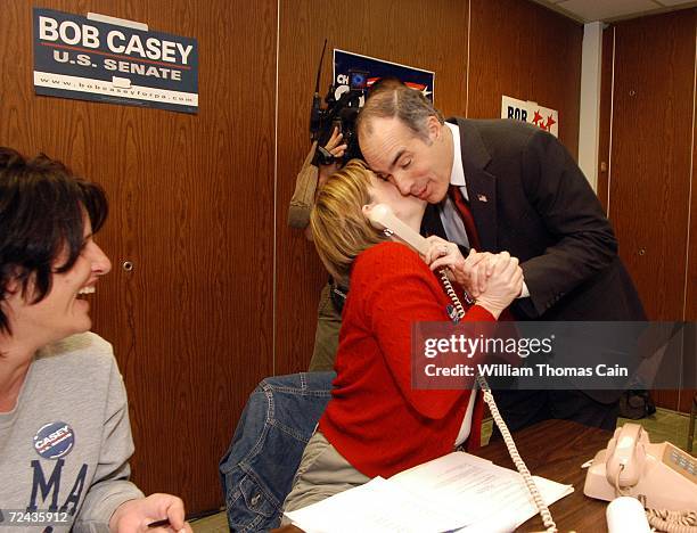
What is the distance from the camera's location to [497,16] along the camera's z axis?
4035 mm

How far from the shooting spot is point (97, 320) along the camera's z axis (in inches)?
95.0

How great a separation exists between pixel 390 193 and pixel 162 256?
4.53ft

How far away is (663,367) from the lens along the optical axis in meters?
3.48

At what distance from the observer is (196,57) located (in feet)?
8.54

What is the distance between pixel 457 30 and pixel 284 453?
10.4 ft

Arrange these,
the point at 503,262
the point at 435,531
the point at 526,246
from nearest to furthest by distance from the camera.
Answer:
1. the point at 435,531
2. the point at 503,262
3. the point at 526,246

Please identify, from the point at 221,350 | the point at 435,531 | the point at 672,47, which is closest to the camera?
the point at 435,531

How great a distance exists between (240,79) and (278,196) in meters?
0.55

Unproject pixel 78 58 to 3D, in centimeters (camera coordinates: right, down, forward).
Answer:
(-98, -75, 229)

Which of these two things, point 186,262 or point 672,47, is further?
point 672,47

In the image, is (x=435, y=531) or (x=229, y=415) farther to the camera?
(x=229, y=415)

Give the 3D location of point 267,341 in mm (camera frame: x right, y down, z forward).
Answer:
(-385, 352, 2982)

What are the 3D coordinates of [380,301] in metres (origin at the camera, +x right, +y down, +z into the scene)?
(0.06, 0.07, 1.22)

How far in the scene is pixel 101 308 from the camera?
2422mm

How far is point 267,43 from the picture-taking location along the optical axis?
9.30 ft

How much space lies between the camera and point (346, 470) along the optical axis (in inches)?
48.3

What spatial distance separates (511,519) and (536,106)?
392 cm

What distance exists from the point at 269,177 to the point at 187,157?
418 millimetres

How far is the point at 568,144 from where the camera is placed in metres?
4.77

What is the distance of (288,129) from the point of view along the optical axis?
2959 mm

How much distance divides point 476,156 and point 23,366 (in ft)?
3.96

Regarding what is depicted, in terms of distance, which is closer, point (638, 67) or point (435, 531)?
point (435, 531)
